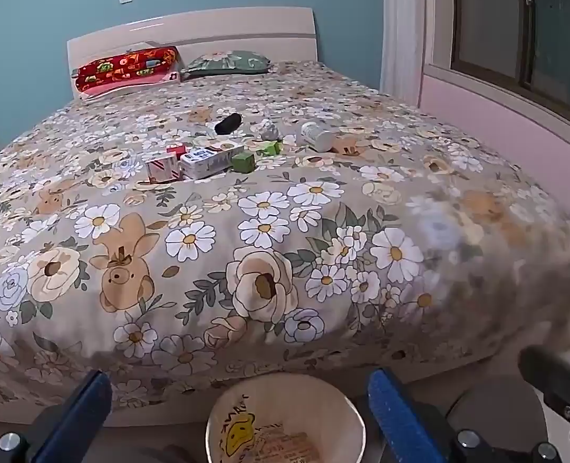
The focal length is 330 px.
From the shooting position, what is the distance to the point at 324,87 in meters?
1.388

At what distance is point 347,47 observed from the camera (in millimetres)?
2210

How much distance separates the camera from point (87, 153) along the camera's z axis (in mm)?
747

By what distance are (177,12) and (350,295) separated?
7.741 ft

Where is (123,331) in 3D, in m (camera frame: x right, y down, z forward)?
(-0.185, 0.112, 0.325)

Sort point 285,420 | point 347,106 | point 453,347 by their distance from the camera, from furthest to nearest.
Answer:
point 347,106 > point 285,420 > point 453,347

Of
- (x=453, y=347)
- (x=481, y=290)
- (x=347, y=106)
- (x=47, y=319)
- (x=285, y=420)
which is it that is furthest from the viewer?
(x=347, y=106)

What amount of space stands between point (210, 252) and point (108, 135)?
77.8 centimetres

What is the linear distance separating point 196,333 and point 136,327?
7.2cm

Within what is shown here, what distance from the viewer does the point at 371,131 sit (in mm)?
801

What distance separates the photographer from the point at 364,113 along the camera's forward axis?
995 millimetres

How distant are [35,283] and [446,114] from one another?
222.2 cm

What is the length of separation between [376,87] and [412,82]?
479 millimetres

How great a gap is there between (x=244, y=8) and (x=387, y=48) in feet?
3.491

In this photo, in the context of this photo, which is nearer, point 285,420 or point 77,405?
point 77,405

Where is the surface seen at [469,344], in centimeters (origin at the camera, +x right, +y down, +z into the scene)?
(35.9, 19.5, 51.6)

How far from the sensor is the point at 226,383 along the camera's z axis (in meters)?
0.486

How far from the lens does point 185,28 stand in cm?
189.6

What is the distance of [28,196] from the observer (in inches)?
21.63

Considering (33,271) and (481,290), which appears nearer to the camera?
(33,271)

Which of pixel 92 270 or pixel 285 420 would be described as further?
pixel 285 420

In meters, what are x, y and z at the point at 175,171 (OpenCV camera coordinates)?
(-0.194, -0.113, 0.556)

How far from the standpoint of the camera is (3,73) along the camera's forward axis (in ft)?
5.276
